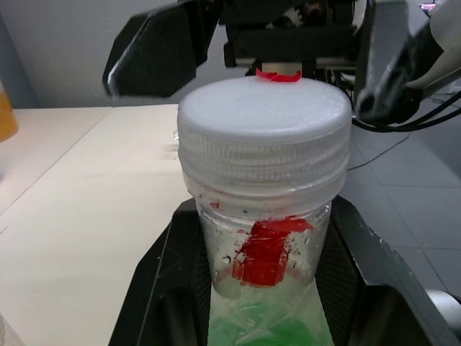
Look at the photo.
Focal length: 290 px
Tell me if the white cap would slide into a 20 mm opening without touching the sides. No.
What's the range from the camera to the white cap? It's roughly 56 mm from the lens.
